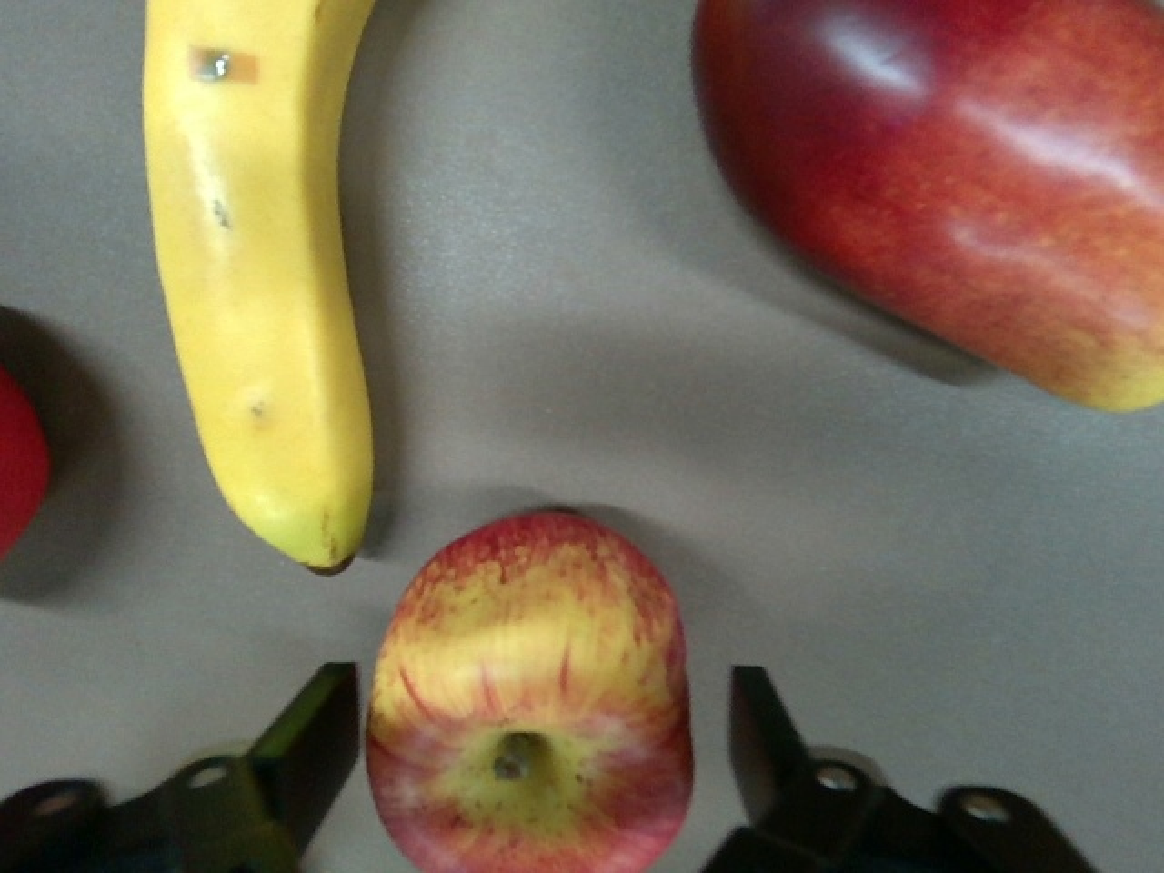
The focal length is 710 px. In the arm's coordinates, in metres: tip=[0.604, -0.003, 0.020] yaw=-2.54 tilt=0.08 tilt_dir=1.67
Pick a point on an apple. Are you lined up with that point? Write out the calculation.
Apple: pixel (528, 693)
Going straight down, the gripper lands at: (543, 710)
Error right in the image ≈ 0.002 m
Error up in the image ≈ 0.026 m
Image right, in the arm's axes = (cos(yaw), sin(yaw)) = (cos(-2.54), sin(-2.54)) = (-0.824, -0.566)
Image up, in the arm's axes = (-sin(yaw), cos(yaw)) = (0.566, -0.824)
Move = error right × image right + error up × image up = 0.002 × (-0.824, -0.566) + 0.026 × (0.566, -0.824) = (0.013, -0.023) m
Goal = tip + move = (0.604, -0.003) + (0.013, -0.023) = (0.617, -0.026) m
Distance to move = √(0.013² + (-0.023)²) = 0.026 m
Lined up (within 0.02 m)? 0.026 ≥ 0.02, so no
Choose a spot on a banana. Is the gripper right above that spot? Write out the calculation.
Banana: pixel (255, 275)
Going straight down, the gripper lands at: (543, 710)
Error right in the image ≈ -0.053 m
Error up in the image ≈ 0.099 m
Image right, in the arm's axes = (cos(yaw), sin(yaw)) = (cos(-2.54), sin(-2.54)) = (-0.824, -0.566)
Image up, in the arm's axes = (-sin(yaw), cos(yaw)) = (0.566, -0.824)
Move = error right × image right + error up × image up = -0.053 × (-0.824, -0.566) + 0.099 × (0.566, -0.824) = (0.100, -0.052) m
Goal = tip + move = (0.604, -0.003) + (0.100, -0.052) = (0.704, -0.055) m
Distance to move = √(0.100² + (-0.052)²) = 0.113 m
Lined up (within 0.02 m)? 0.113 ≥ 0.02, so no
